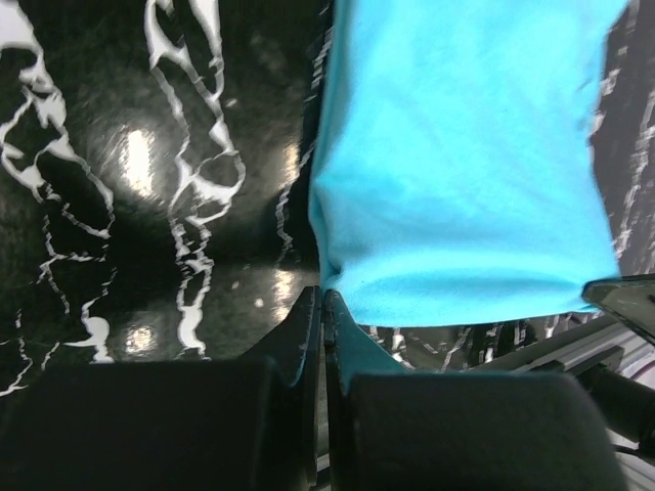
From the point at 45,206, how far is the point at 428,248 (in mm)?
145

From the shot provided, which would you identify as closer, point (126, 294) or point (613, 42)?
point (126, 294)

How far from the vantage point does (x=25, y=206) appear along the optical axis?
118 mm

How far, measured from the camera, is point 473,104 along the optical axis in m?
0.207

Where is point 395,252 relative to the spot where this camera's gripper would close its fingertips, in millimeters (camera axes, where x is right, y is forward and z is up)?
(30, 17, 18)

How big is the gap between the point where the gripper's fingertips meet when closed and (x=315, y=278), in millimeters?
43

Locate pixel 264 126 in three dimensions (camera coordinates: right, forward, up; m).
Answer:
(-0.025, 0.156, 0.048)

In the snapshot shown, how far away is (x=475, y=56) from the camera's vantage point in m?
0.202

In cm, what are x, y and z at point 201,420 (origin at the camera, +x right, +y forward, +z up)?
(-1.0, 3.2, -1.4)

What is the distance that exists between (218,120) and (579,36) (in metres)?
0.237

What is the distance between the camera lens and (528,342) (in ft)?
1.179

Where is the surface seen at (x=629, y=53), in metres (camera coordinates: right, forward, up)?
(0.252, 0.331, 0.164)

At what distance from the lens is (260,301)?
176mm

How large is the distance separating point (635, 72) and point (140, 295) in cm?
43.1

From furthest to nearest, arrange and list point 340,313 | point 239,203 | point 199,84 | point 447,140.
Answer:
point 447,140 > point 239,203 > point 199,84 > point 340,313

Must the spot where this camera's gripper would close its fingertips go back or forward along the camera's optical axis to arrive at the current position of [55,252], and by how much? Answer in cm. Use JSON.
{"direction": "back", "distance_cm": 2.4}

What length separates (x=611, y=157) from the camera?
0.364 m

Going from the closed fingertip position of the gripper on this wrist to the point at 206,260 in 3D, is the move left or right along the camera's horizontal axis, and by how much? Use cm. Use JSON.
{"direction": "left", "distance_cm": 4.6}

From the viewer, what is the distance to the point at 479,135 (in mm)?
212

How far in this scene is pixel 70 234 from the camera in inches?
4.98

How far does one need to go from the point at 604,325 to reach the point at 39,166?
1.862 feet

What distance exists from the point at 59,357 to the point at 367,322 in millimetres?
112

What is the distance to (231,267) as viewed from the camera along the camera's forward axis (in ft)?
0.538

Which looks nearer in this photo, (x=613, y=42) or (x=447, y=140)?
(x=447, y=140)

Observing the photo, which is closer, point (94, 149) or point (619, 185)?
point (94, 149)

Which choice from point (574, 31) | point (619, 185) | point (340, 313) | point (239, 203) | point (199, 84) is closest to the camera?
point (340, 313)
